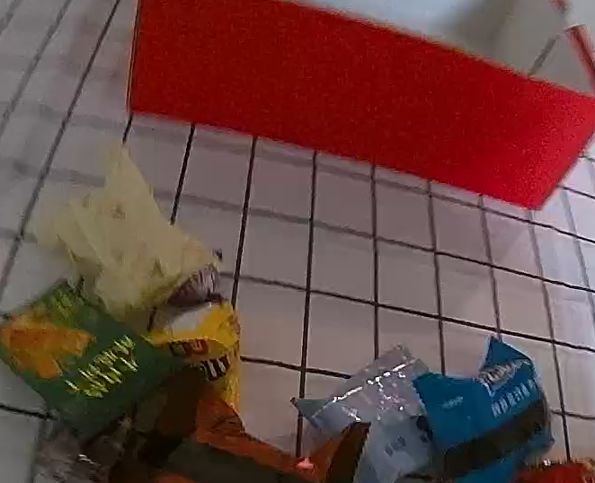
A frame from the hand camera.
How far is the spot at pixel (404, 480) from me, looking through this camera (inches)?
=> About 11.5 in
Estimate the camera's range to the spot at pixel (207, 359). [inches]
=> About 11.2 in
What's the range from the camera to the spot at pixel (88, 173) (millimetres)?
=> About 367 mm
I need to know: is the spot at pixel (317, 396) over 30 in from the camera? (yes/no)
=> No
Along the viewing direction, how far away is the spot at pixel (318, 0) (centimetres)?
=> About 54.9 cm
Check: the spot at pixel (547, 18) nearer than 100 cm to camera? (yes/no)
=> Yes
